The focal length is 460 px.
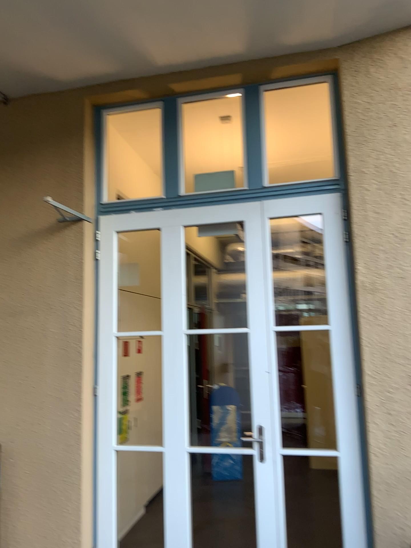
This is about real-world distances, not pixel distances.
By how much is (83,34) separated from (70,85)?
0.70m

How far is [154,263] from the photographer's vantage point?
160 inches

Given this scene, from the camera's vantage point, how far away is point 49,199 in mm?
3428

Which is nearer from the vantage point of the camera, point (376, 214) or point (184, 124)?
point (376, 214)

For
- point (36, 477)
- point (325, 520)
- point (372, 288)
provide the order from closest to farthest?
point (372, 288) < point (36, 477) < point (325, 520)

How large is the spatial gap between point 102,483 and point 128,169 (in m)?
2.67

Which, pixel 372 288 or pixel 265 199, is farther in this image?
pixel 265 199

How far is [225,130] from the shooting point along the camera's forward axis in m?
4.26

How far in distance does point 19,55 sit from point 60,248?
1313mm

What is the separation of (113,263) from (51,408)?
1121mm

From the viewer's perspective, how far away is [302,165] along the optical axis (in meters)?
4.75

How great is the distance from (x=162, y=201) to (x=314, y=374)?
163 cm

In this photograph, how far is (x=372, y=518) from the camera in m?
2.75

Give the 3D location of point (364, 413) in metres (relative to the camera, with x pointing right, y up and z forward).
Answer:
(0.98, -0.89, 2.81)

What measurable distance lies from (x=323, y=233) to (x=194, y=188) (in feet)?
3.29

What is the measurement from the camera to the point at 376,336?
2754 millimetres

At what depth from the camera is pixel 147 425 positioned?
15.5 ft

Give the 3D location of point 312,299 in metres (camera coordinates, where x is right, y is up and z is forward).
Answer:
(0.73, -0.21, 3.06)

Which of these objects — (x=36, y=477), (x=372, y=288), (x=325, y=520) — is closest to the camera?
(x=372, y=288)

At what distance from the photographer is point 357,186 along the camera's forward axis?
293 centimetres

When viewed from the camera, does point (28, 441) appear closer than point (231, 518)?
Yes

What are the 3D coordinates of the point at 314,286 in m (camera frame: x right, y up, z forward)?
(0.75, -0.13, 3.11)

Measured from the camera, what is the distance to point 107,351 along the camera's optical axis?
10.6 feet
